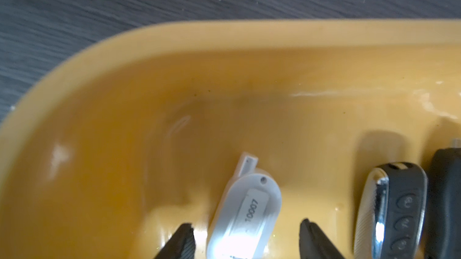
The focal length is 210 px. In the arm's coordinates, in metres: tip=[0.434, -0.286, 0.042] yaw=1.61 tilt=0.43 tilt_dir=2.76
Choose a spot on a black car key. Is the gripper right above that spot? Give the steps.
Black car key: at (458, 190)
Spot straight below the gripper: (244, 236)
Gap right in the image ≈ 0.111 m
Gap up in the image ≈ 0.015 m
Image right, in the arm's axes = (cos(yaw), sin(yaw)) = (cos(1.61), sin(1.61)) = (-0.039, 0.999)
Image up, in the arm's axes = (-sin(yaw), cos(yaw)) = (-0.999, -0.039)
Move = gap right × image right + gap up × image up = 0.111 × (-0.039, 0.999) + 0.015 × (-0.999, -0.039) = (-0.019, 0.110) m
New position = tip + move = (0.434, -0.286) + (-0.019, 0.110) = (0.415, -0.176) m
Distance to move = √((-0.019)² + 0.110²) = 0.112 m
Lined up (within 0.02 m)? 0.112 ≥ 0.02, so no
